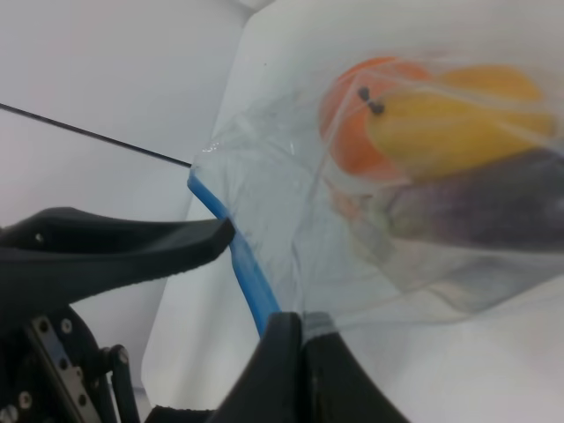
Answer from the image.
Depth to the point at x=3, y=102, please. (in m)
0.670 metres
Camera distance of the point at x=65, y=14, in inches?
26.5 inches
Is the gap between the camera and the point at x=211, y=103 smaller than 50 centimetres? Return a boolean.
false
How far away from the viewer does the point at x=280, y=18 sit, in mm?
646 millimetres
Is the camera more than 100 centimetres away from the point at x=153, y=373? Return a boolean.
false
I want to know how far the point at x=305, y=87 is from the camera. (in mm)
505 millimetres
